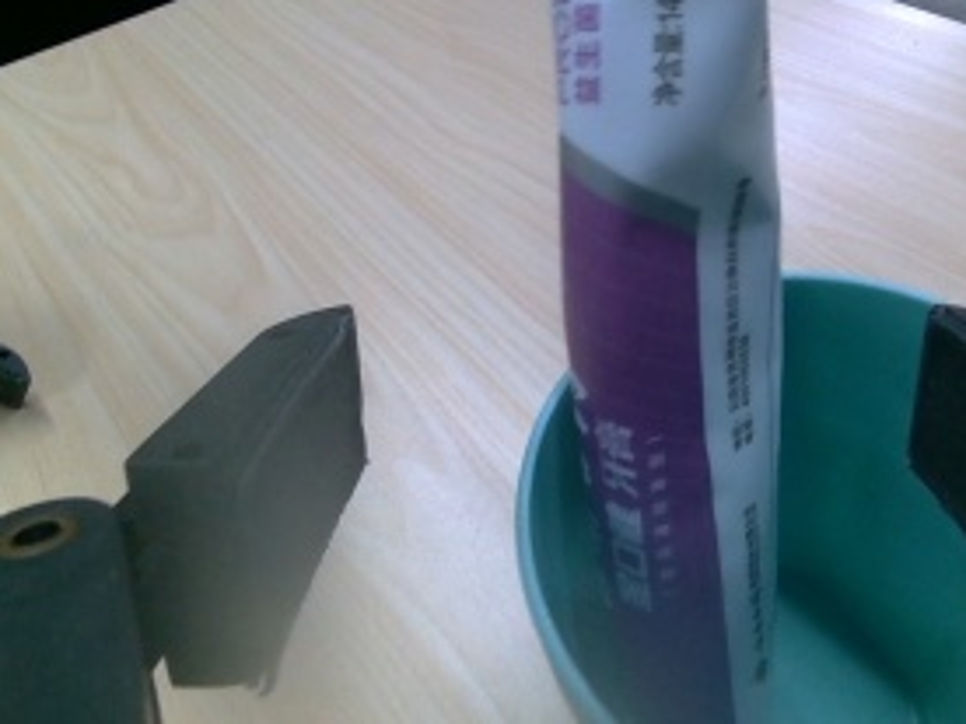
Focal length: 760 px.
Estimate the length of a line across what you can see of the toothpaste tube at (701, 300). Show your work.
Real size ≈ 2.9 cm
Opposite edges: (564, 305), (777, 298)
Apparent size = √((777 − 564)² + (305 − 298)²) = 213 px
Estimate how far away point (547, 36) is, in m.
0.408
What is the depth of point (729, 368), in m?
0.104
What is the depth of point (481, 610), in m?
0.198
